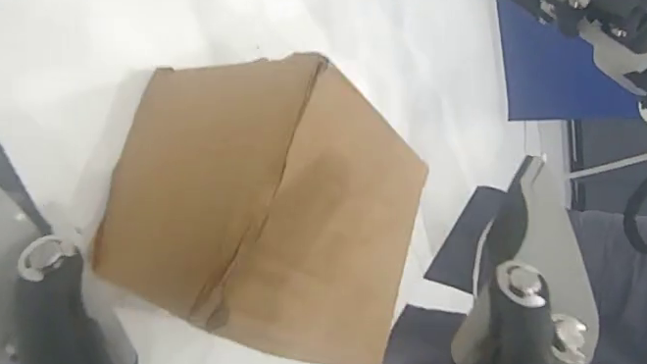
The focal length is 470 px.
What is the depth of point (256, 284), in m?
0.126
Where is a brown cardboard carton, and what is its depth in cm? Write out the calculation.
Pixel: (264, 198)
Edges: (228, 336), (302, 54)
Size in the image = √((302 − 228)² + (336 − 54)²) = 292 px
Physical size ≈ 8.3 cm
Distance = focal length × physical size / size in the image = 470 × 8.3 / 292 = 13.4 cm
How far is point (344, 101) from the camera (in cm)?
14.8
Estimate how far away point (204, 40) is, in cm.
21.2
